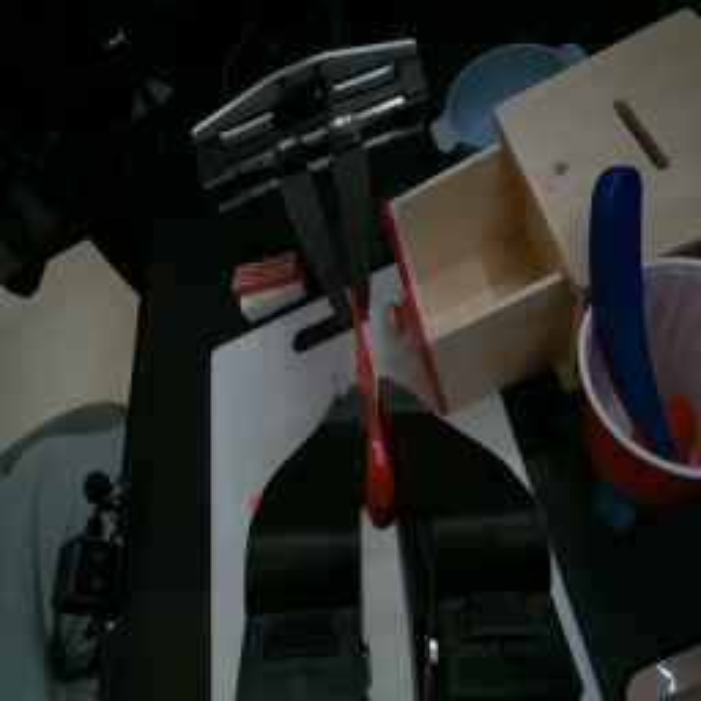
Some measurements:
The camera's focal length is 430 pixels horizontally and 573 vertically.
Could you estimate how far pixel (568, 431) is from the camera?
34.2 cm
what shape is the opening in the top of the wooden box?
a long, narrow slot
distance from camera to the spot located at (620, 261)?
24.0 cm
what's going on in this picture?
two robot grippers are holding a thin red object between them over a white board, with an open wooden drawer, a bowl and a cup nearby on a dark table.
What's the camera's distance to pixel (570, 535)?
31.4 cm
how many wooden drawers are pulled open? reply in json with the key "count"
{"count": 1}
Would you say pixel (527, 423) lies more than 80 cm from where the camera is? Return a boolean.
false
